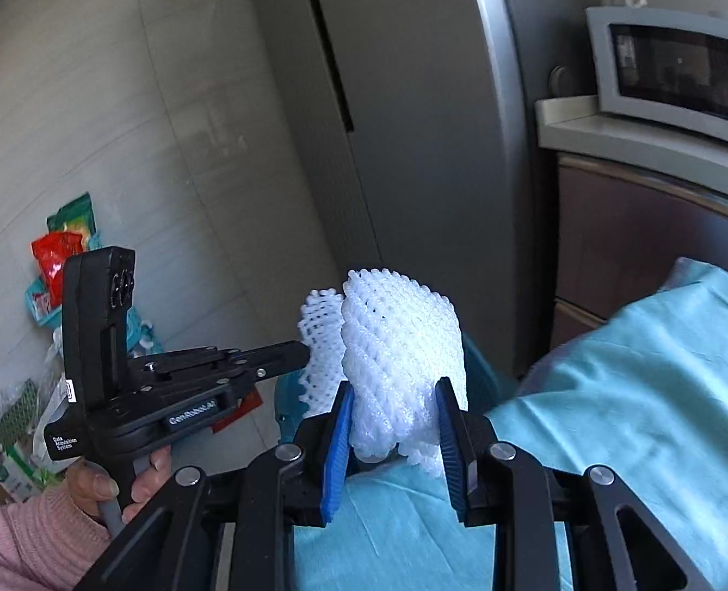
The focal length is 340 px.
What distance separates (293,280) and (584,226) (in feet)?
3.78

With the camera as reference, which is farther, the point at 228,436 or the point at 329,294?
the point at 228,436

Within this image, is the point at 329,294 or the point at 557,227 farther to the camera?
the point at 557,227

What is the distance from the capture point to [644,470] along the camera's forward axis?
0.388ft

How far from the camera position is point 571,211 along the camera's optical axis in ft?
1.69

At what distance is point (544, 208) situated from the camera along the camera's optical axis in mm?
576

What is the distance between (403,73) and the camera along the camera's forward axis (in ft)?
1.83

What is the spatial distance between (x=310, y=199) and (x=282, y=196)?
4.98 inches

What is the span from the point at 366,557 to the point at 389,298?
140 mm

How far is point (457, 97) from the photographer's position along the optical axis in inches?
19.41

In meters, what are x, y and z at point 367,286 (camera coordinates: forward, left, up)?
(0.164, -0.002, 0.005)

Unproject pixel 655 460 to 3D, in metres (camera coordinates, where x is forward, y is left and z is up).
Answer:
(0.118, -0.165, -0.094)

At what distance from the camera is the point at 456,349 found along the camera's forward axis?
14.2cm

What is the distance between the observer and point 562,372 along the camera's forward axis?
7.65 inches

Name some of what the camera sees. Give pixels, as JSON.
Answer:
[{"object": "bulkier foam net", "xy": [406, 362]}]

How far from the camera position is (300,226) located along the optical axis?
134.7cm

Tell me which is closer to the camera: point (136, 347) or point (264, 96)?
point (136, 347)

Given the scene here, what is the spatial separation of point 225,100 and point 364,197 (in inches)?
26.12
